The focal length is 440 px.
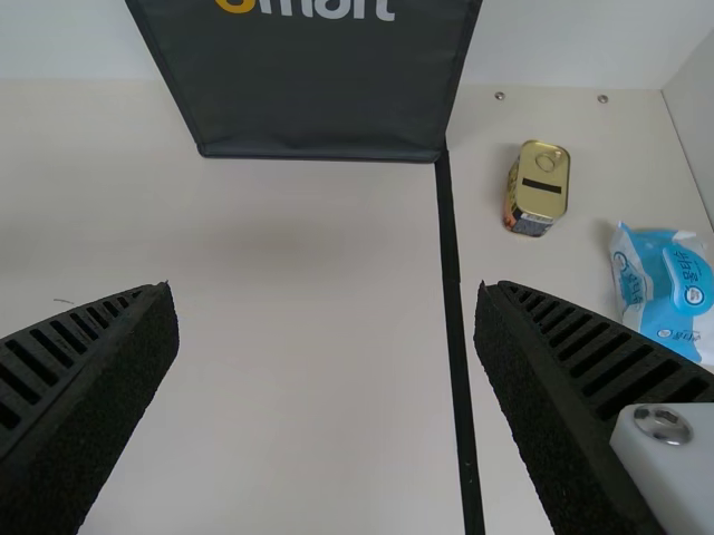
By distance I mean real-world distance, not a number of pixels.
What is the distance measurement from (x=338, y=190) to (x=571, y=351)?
45.1cm

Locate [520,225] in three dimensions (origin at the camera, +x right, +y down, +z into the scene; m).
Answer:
(0.177, -0.045, 0.478)

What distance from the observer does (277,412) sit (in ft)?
1.357

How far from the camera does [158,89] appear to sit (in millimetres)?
580

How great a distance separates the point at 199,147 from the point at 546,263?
0.426 meters

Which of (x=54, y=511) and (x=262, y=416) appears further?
(x=262, y=416)

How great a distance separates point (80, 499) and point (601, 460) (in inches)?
3.25

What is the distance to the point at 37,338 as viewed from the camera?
8.5 cm

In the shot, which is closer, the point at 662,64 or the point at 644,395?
the point at 644,395

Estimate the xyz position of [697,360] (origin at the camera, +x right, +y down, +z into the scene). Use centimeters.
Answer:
(33.2, 9.1, 42.3)

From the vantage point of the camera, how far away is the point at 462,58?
0.408m

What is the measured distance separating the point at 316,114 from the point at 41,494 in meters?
0.456

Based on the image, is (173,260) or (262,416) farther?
(173,260)

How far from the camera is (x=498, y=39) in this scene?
21.08 inches

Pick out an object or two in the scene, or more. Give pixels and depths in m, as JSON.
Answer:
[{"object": "blue-white packet", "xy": [665, 285], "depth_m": 0.414}, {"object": "black strip", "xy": [455, 323], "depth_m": 0.454}, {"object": "golden can", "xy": [539, 188], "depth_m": 0.468}]

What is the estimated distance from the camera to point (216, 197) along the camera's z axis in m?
0.511

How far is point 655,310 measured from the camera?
16.26 inches

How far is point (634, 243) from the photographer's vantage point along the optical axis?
1.462ft
